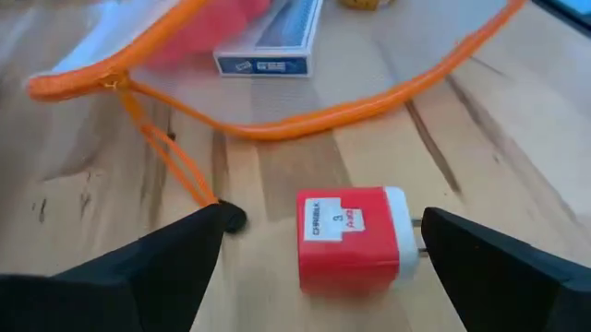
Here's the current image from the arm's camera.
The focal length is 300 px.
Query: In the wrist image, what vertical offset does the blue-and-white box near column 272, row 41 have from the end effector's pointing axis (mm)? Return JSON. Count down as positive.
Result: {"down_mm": -67}
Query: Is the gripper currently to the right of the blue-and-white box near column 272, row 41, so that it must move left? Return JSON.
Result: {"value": true}
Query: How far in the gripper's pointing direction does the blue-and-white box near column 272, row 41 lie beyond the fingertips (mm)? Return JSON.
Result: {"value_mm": 129}
